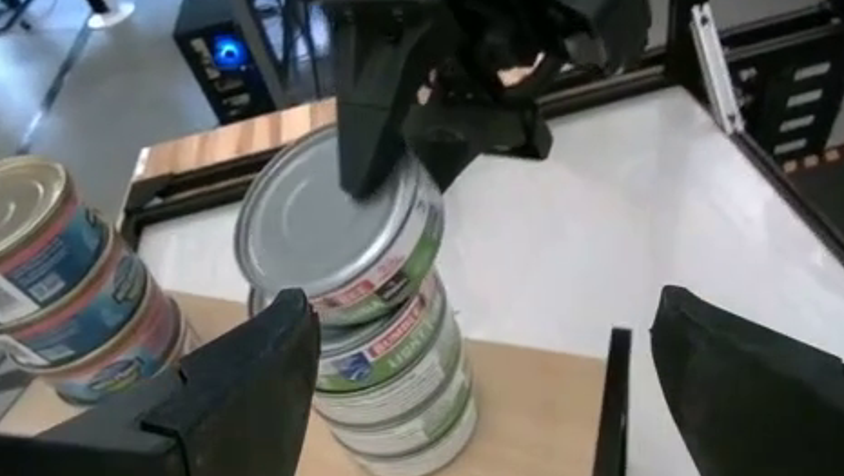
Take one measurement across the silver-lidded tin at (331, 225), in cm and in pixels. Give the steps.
Real size: about 8.6 cm
Endpoints: (247, 194), (432, 264)
Apparent size = sqrt((432 - 247)^2 + (264 - 194)^2) = 198 px
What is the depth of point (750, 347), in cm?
7.8
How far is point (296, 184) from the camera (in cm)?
24.8
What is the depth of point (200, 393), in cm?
6.7
